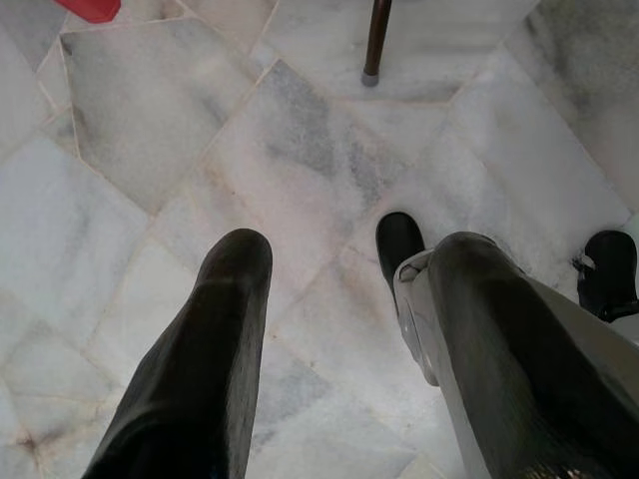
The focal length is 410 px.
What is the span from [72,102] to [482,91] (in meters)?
0.668

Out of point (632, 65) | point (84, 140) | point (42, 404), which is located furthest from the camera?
point (42, 404)

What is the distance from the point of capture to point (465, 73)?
23.78 inches

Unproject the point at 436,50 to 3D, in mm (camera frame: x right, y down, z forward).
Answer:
(177, -285, 605)

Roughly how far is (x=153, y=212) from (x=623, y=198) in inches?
28.99

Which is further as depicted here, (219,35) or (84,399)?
(84,399)

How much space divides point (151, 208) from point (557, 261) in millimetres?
656

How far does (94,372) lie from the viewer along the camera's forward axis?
2.370 feet

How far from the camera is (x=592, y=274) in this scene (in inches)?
23.20

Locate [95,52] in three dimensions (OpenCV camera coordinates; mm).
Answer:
(-371, -310, 666)

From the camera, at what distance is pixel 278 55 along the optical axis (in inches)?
24.79

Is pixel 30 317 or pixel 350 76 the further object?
pixel 30 317

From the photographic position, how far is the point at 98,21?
652 millimetres

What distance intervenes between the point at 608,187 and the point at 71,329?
916 millimetres

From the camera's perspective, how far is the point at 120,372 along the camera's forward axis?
714mm

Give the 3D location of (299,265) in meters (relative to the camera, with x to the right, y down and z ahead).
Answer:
(-0.034, 0.043, 0.656)

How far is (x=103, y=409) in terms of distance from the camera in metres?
0.727

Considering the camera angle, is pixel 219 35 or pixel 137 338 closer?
pixel 219 35

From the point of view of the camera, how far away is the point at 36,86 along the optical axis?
0.686 m

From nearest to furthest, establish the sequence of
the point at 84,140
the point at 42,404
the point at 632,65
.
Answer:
the point at 632,65 → the point at 84,140 → the point at 42,404

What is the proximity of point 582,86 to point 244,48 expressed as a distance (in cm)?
51.5

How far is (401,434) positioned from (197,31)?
0.729 m

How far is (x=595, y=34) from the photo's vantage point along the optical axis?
1.909ft
